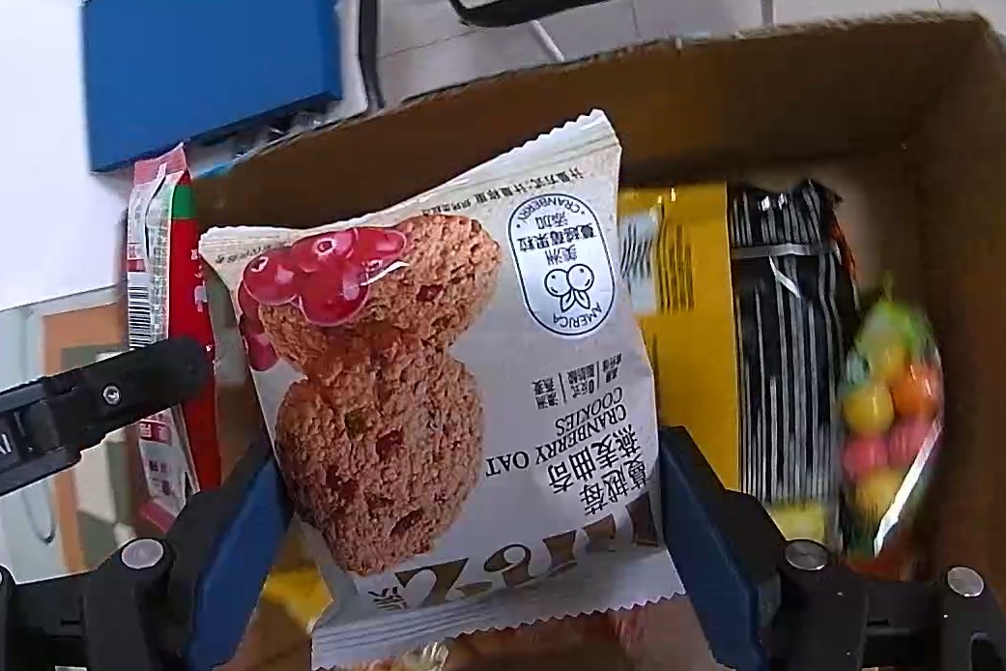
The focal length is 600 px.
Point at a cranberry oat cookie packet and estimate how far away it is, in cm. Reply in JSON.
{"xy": [447, 384], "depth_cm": 9.9}
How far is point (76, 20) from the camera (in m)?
0.712
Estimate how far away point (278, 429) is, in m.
0.099
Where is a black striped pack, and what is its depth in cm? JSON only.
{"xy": [784, 355], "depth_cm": 18.1}
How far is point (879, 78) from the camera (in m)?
0.143
